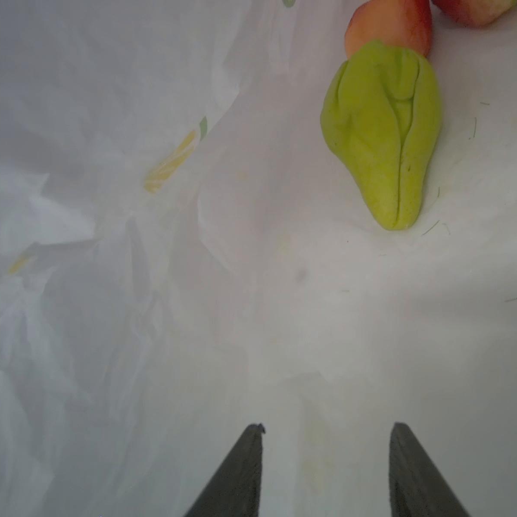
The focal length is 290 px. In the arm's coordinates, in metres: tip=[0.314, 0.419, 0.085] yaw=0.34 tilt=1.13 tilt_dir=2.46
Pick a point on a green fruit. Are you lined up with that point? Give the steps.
Green fruit: at (381, 119)
Going straight down, the gripper lands at: (408, 416)
Error right in the image: about 0.029 m (as if seen from straight overhead; perspective puts the point's pixel left of the landing spot)
Error up in the image: about 0.124 m
Image right, in the arm's axes = (cos(yaw), sin(yaw)) = (cos(0.34), sin(0.34)) = (0.943, 0.333)
Image up, in the arm's axes = (-sin(yaw), cos(yaw)) = (-0.333, 0.943)
Move = error right * image right + error up * image up = 0.029 * (0.943, 0.333) + 0.124 * (-0.333, 0.943) = (-0.014, 0.127) m
Goal = tip + move = (0.314, 0.419) + (-0.014, 0.127) = (0.300, 0.546) m
Distance to move = sqrt((-0.014)^2 + 0.127^2) = 0.128 m
Lined up (within 0.02 m)? 0.128 >= 0.02, so no
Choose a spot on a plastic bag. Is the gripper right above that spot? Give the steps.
Plastic bag: at (512, 334)
Going straight down, the gripper lands at: (408, 416)
Error right in the image: about 0.050 m
Error up in the image: about 0.029 m
Image right, in the arm's axes = (cos(yaw), sin(yaw)) = (cos(0.34), sin(0.34)) = (0.943, 0.333)
Image up, in the arm's axes = (-sin(yaw), cos(yaw)) = (-0.333, 0.943)
Move = error right * image right + error up * image up = 0.050 * (0.943, 0.333) + 0.029 * (-0.333, 0.943) = (0.037, 0.044) m
Goal = tip + move = (0.314, 0.419) + (0.037, 0.044) = (0.351, 0.463) m
Distance to move = sqrt(0.037^2 + 0.044^2) = 0.057 m
Lined up (within 0.02 m)? 0.057 >= 0.02, so no
